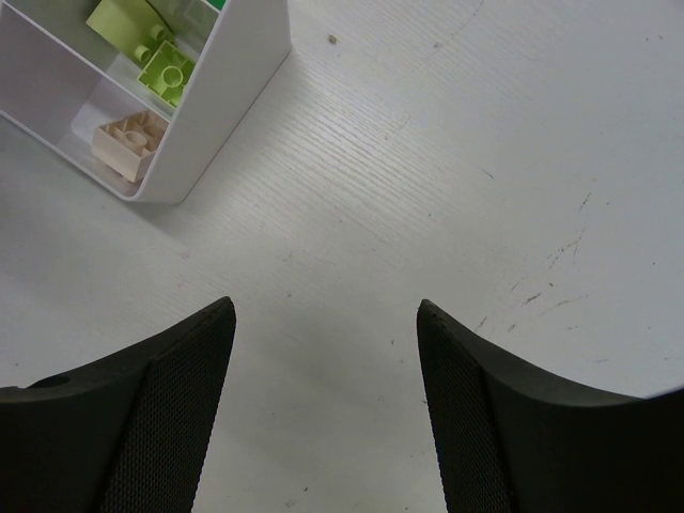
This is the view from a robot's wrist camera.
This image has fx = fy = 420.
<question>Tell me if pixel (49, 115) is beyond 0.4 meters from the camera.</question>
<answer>no</answer>
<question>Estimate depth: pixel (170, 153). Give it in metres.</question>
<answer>0.214 meters</answer>
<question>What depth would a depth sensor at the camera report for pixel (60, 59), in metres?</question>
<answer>0.240 meters</answer>
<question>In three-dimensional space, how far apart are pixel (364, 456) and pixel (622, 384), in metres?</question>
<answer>0.206 meters</answer>
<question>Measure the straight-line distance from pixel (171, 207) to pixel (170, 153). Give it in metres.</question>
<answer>0.085 meters</answer>
